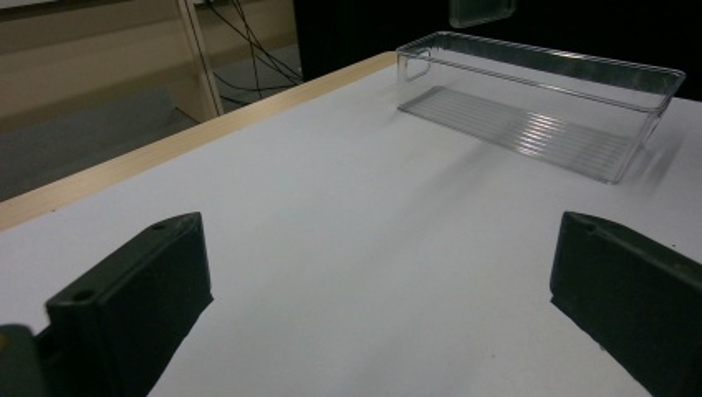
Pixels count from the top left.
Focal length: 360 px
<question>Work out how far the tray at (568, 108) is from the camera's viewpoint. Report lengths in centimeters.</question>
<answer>~33.0 centimeters</answer>
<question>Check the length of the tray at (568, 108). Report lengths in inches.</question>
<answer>~9.9 inches</answer>
